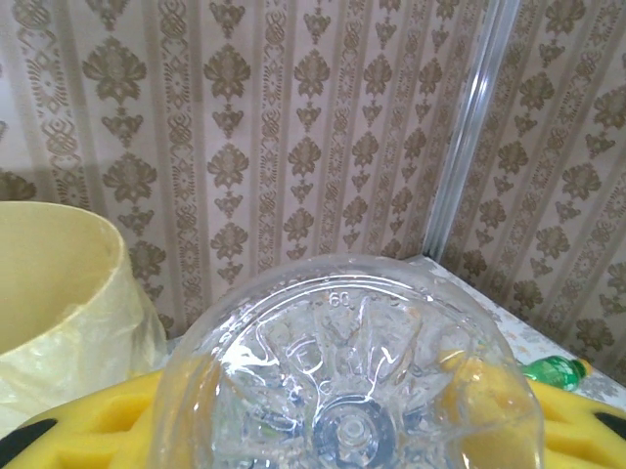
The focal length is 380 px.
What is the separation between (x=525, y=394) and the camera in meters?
0.069

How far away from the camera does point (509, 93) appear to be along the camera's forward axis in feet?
2.570

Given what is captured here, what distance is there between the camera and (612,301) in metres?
0.709

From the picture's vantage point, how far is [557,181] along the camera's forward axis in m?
0.746

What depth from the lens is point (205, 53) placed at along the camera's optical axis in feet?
1.623

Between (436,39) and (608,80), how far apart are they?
300 millimetres

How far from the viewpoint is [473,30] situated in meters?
0.756

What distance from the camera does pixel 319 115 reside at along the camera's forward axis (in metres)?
0.642

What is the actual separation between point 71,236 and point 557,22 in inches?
33.62

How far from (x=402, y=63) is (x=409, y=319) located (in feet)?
2.322

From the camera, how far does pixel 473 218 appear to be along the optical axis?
0.918 metres

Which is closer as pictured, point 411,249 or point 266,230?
point 266,230

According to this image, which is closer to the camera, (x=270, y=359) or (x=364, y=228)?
(x=270, y=359)

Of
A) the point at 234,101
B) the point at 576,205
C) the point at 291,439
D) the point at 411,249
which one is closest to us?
the point at 291,439

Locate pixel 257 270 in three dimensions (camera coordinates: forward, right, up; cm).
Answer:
(72.3, -11.1, -6.6)

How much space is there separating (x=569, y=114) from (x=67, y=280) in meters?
0.855

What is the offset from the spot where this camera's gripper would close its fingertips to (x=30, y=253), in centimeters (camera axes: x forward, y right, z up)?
(34.1, -33.1, 1.3)

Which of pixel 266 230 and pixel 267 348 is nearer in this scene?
pixel 267 348

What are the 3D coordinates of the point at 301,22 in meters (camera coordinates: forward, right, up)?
(0.549, -0.021, 0.308)

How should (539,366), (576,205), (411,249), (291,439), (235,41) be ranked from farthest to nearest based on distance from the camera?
(411,249)
(576,205)
(539,366)
(235,41)
(291,439)

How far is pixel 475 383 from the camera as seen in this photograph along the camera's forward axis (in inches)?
2.87

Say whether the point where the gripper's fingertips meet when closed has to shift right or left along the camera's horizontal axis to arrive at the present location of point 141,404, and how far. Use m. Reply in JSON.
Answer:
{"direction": "left", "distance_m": 0.035}

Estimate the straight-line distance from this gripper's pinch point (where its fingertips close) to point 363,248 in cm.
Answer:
79.5

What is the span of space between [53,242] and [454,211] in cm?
83.8

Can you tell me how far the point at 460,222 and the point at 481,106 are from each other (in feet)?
0.917

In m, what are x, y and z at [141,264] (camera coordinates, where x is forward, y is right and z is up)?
(0.580, -0.268, -0.045)

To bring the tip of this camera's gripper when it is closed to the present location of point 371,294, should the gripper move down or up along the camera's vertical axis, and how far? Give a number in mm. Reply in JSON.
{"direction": "up", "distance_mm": 22}
